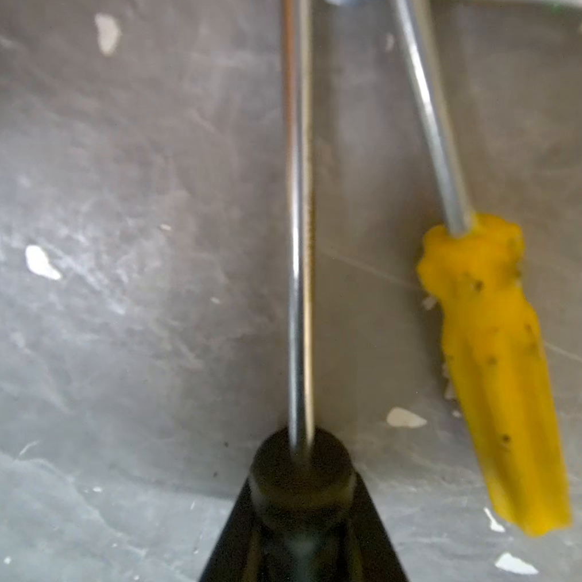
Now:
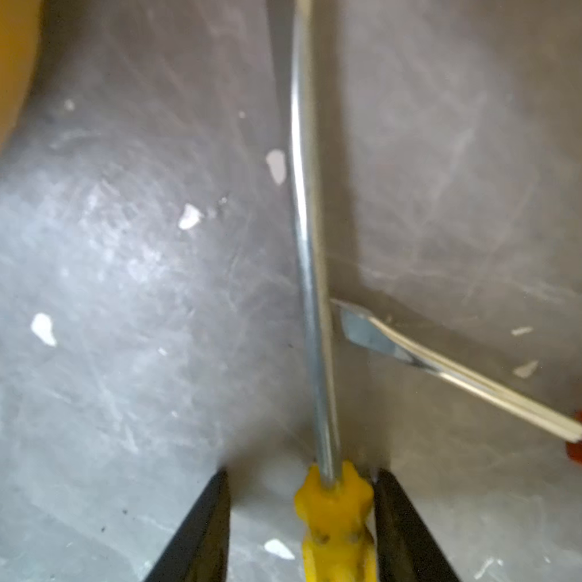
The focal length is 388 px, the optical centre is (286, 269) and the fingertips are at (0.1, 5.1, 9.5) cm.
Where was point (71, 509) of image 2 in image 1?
[173, 464]
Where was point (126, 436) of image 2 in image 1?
[182, 352]
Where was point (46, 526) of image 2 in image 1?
[160, 495]
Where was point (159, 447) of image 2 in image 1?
[221, 350]
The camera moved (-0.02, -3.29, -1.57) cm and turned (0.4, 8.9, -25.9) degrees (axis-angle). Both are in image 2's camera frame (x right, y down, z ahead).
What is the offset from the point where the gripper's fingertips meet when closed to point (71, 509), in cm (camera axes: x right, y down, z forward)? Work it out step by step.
Same point in image 1: (173, 464)
Lens distortion: small
With the camera's turn undone = (173, 464) rotated by (-0.4, -8.9, 25.9) degrees = (22, 394)
Parallax in y = 394 - 509 = -115 px
Pixels from centre = 394 - 269 = 125 px
Depth = (focal length * move down - pixels from centre * move ahead) / parallax = (388 * (-3.29) - 125 * (-1.57)) / (-115) = (-1276.52 - (-196.25)) / (-115) = -1080.27 / (-115) = 9.4 cm
Right of the camera ≈ -5.2 cm
Down from the camera ≈ 5.4 cm
From the fingertips = (right, down, depth) - fingertips = (-5.2, 5.4, 9.4) - (0.1, 5.1, 9.5) = (-5.3, 0.3, -0.1) cm
Would the fingertips close on that exact spot? no
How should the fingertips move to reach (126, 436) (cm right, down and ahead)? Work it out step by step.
Same point in image 1: (182, 352)
Lens distortion: small
With the camera's turn undone = (182, 352) rotated by (-0.4, -8.9, 25.9) degrees = (87, 289)
Parallax in y = 289 - 436 = -147 px
Pixels from centre = 289 - 269 = 20 px
Depth = (focal length * move down - pixels from centre * move ahead) / parallax = (388 * (-3.29) - 20 * (-1.57)) / (-147) = (-1276.52 - (-31.4)) / (-147) = -1245.12 / (-147) = 8.5 cm
Right of the camera ≈ -3.5 cm
Down from the camera ≈ 3.4 cm
From the fingertips = (right, down, depth) - fingertips = (-3.5, 3.4, 8.5) - (0.1, 5.1, 9.5) = (-3.6, -1.7, -1.0) cm
Would the fingertips close on that exact spot? no
